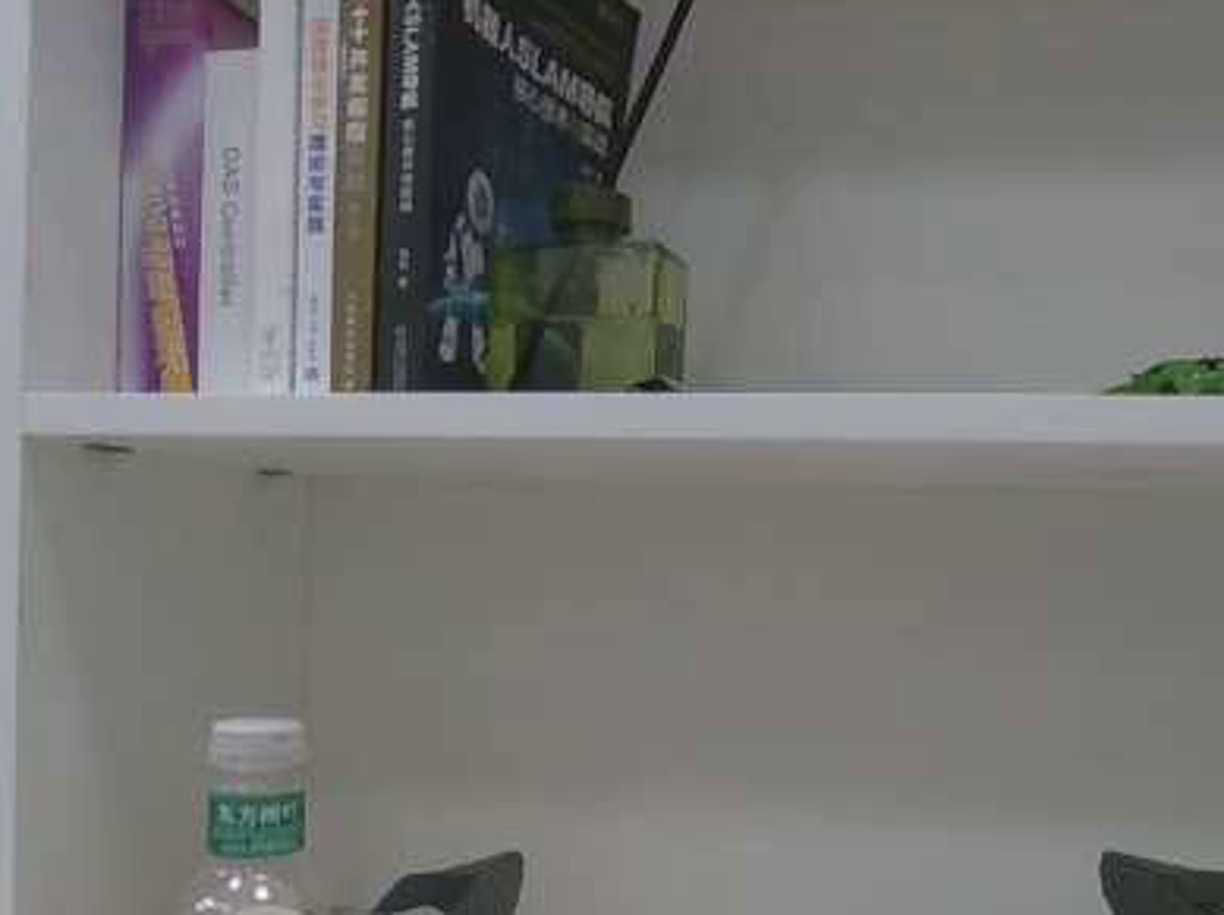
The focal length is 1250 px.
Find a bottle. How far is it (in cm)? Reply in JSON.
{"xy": [589, 306], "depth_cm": 60.0}
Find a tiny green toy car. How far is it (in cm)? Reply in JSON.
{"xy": [1219, 372], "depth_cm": 49.2}
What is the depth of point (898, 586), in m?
0.70
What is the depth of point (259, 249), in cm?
56.7
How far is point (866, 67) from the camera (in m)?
0.70
